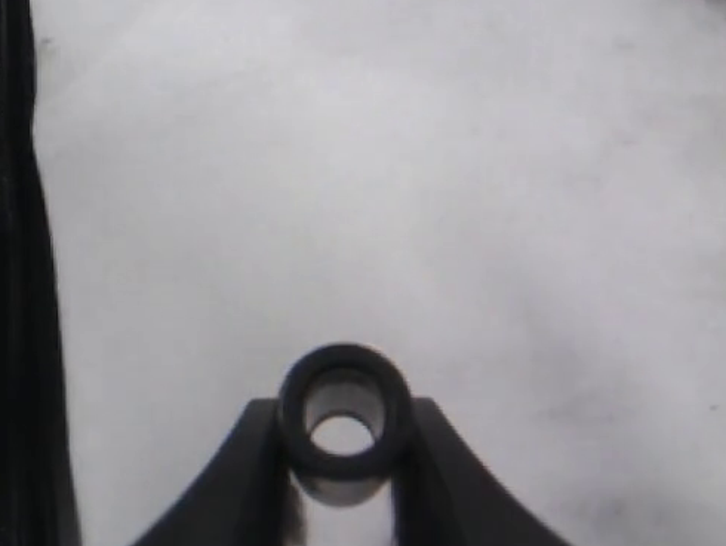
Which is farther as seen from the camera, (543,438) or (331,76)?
(331,76)

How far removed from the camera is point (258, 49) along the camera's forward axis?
0.893 ft

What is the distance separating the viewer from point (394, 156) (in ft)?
0.754

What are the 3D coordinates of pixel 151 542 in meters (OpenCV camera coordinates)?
(-0.022, 0.028, 0.077)

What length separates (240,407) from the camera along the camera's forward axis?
0.198 m

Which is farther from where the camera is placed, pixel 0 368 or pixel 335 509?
pixel 0 368

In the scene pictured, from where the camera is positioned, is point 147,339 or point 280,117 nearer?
point 147,339

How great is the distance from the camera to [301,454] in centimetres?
9.9

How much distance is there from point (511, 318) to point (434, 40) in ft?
0.362

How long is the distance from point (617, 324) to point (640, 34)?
101 millimetres

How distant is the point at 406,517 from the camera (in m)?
0.106

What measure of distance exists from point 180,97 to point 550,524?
0.194 m

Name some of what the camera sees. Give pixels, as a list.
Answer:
- held sleeve (342,425)

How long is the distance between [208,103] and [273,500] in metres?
0.196

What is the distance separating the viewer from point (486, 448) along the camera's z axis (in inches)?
7.00

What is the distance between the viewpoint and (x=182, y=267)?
0.228 m

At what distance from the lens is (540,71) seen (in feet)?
0.763

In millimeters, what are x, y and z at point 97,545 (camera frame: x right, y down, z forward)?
(-69, 70, 188)
